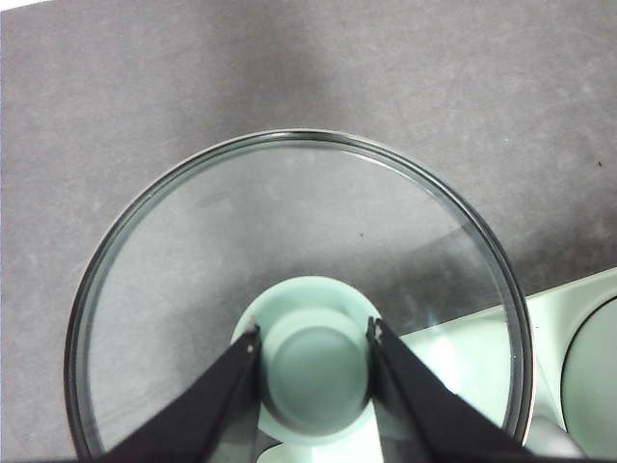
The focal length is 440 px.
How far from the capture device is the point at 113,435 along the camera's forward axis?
1.091 ft

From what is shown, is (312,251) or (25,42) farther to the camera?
(25,42)

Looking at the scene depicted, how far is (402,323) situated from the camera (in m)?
0.35

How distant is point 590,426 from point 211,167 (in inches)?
10.88

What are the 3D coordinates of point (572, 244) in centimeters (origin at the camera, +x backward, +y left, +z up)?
(-37.7, -21.9, -1.1)

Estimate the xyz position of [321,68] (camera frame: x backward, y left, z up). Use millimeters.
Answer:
(-403, -5, 151)

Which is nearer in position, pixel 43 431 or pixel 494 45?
pixel 43 431

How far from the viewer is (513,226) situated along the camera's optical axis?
0.38 metres

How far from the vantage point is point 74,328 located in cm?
13.9

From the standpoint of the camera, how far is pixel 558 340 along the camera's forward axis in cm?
30.3

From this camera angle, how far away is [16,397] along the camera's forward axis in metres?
0.34

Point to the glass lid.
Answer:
(289, 251)

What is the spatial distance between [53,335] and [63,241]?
75 millimetres

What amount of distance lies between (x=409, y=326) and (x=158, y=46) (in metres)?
0.33

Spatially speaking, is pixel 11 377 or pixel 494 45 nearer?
pixel 11 377

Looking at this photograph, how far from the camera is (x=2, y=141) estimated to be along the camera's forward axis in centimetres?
37.8

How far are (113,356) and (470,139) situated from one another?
0.35 m

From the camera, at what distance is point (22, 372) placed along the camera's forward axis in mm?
343
